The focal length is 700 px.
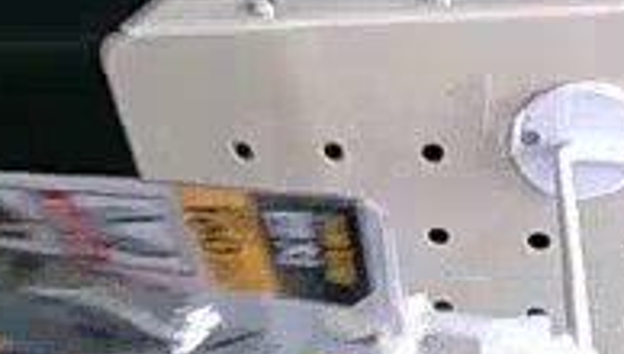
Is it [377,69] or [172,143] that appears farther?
[172,143]

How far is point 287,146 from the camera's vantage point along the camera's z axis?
0.21 metres

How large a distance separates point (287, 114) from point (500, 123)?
5.9 centimetres

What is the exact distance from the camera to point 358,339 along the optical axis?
0.14 meters

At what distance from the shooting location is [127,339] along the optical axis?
0.507 ft

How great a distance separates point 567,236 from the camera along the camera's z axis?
155mm

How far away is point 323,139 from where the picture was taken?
204 mm

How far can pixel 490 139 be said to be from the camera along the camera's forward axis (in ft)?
0.62

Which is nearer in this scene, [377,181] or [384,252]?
[384,252]

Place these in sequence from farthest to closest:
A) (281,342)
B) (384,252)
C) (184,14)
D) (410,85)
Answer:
(184,14) > (410,85) > (281,342) > (384,252)

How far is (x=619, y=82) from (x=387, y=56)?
0.06 m

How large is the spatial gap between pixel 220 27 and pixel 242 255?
0.275 feet

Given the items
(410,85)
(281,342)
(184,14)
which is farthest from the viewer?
(184,14)

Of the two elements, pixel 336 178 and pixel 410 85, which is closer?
pixel 410 85

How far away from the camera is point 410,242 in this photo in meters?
0.21

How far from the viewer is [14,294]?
0.16 meters

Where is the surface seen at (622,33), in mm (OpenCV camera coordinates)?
(72, -33, 164)

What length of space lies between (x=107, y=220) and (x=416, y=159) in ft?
0.30

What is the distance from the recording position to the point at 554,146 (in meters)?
0.18

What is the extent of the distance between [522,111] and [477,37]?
23 mm

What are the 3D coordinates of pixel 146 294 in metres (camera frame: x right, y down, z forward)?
(-0.036, 0.026, 0.152)

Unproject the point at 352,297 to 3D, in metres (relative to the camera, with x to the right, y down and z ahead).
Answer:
(0.008, 0.023, 0.133)

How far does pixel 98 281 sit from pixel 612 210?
135 mm
